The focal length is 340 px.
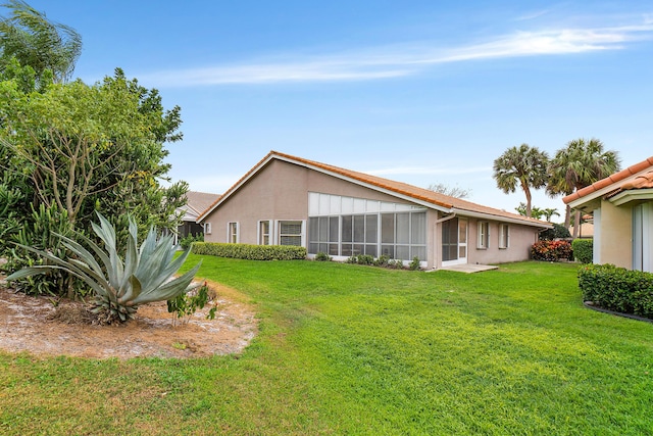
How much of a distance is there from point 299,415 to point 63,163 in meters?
6.19

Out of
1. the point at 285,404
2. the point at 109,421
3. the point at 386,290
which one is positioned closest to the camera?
the point at 109,421

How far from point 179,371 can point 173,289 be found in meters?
1.60

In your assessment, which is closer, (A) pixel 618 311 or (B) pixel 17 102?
(B) pixel 17 102

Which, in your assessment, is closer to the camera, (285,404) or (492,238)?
(285,404)

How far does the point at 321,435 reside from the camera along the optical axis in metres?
2.99

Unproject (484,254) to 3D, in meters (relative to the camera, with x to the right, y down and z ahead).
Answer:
(8.18, 1.91, 17.52)

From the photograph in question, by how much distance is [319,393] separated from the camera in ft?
12.1

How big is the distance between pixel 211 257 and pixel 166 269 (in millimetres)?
13622

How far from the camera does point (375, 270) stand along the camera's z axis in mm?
13312

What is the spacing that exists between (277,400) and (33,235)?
5.02 metres

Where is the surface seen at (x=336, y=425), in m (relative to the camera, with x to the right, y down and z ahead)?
(0.09, 1.92, 3.13)

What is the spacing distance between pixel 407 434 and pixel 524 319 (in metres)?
4.78

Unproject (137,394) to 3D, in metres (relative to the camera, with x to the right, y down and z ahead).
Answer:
(-1.83, 1.71, 3.27)

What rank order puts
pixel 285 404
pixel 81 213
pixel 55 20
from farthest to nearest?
pixel 55 20, pixel 81 213, pixel 285 404

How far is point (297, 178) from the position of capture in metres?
17.9

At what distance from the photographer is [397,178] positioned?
36.7 meters

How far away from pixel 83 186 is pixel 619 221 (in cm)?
1193

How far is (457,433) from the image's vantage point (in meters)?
3.09

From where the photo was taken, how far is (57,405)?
9.60 ft

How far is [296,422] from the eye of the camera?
10.3 feet

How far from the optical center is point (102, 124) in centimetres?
566
